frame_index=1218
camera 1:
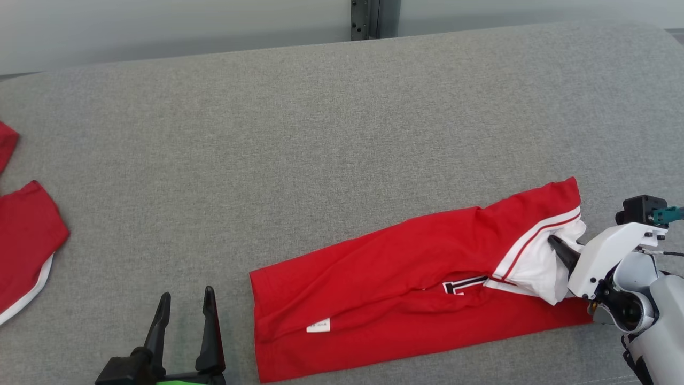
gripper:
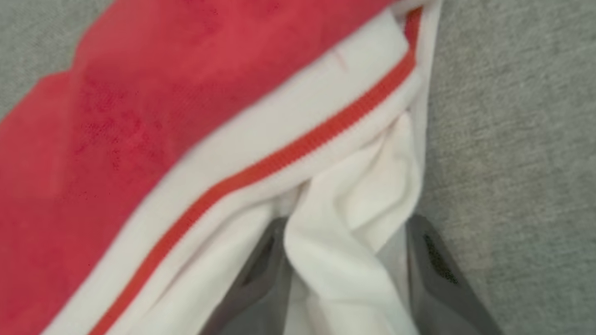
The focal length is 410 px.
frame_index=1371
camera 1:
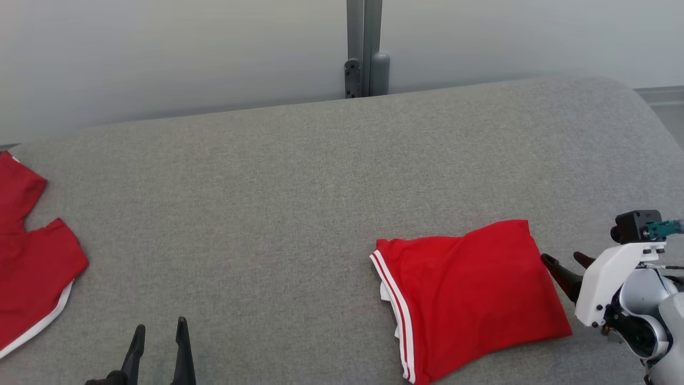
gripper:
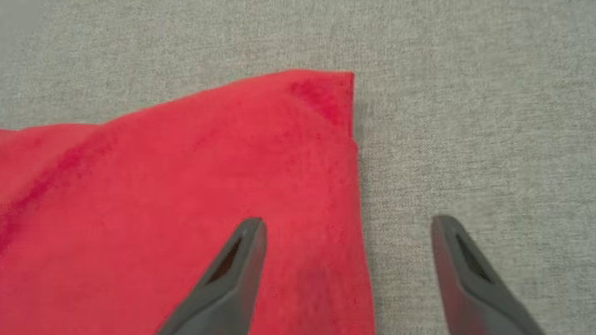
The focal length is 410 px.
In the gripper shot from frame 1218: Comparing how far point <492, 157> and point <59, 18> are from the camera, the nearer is point <492, 157>.
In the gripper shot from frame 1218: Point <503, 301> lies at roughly eight centimetres from the camera.
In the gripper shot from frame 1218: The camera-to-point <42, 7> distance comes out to fourteen centimetres.
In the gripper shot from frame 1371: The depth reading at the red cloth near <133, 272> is seventeen centimetres.
